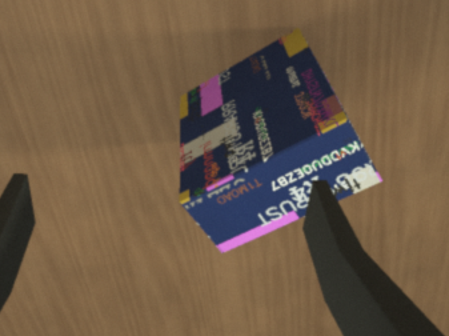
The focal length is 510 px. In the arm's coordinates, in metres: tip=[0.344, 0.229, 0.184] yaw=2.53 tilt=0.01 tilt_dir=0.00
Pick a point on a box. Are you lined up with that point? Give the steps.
Box: at (265, 144)
Spot straight below the gripper: (175, 27)
Error right in the image ~ 0.037 m
Error up in the image ~ -0.016 m
Image right, in the arm's axes = (cos(yaw), sin(yaw)) = (cos(2.53), sin(2.53)) = (-0.819, 0.574)
Image up, in the arm's axes = (-sin(yaw), cos(yaw)) = (-0.574, -0.819)
Move = error right * image right + error up * image up = 0.037 * (-0.819, 0.574) + (-0.016) * (-0.574, -0.819) = (-0.021, 0.034) m
Target = tip + move = (0.344, 0.229) + (-0.021, 0.034) = (0.323, 0.263) m
Length of the move = sqrt((-0.021)**2 + 0.034**2) = 0.040 m
Lined up (within 0.02 m)? 0.040 >= 0.02, so no
